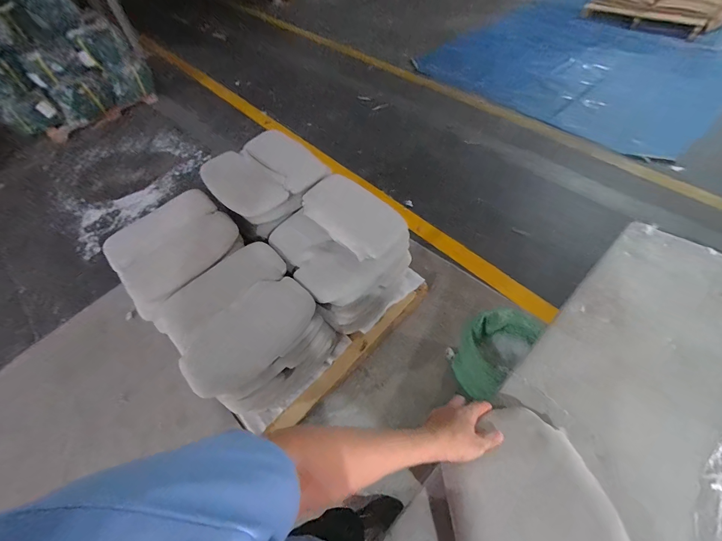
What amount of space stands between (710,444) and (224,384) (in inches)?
43.58

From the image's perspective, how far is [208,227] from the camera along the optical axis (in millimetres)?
1365

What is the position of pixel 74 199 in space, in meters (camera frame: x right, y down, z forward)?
(-1.922, -0.479, 2.238)

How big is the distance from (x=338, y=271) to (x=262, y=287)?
0.902ft

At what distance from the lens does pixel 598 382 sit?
0.661 m

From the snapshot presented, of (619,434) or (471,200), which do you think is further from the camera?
(471,200)

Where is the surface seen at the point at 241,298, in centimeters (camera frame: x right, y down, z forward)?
(-41.8, 9.8, 116.9)

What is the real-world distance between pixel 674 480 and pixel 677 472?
1.4 centimetres

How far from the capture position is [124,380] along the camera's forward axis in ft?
5.257

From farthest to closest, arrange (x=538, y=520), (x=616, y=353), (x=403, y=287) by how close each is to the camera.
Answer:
1. (x=403, y=287)
2. (x=616, y=353)
3. (x=538, y=520)

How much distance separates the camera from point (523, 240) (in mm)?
2047

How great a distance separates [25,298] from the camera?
6.019ft

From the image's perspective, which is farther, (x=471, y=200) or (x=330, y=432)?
(x=471, y=200)

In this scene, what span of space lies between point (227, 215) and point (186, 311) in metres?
0.432

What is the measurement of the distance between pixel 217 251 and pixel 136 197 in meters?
1.368

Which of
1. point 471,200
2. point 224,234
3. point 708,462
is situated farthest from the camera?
point 471,200

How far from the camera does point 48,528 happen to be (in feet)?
0.485

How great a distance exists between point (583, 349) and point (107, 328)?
1.886 meters

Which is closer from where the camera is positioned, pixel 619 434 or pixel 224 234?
pixel 619 434

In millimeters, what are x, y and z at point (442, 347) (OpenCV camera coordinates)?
(361, 341, 1477)

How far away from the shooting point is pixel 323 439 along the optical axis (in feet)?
1.340

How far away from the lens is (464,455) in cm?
49.2

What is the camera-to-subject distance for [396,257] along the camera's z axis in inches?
48.53
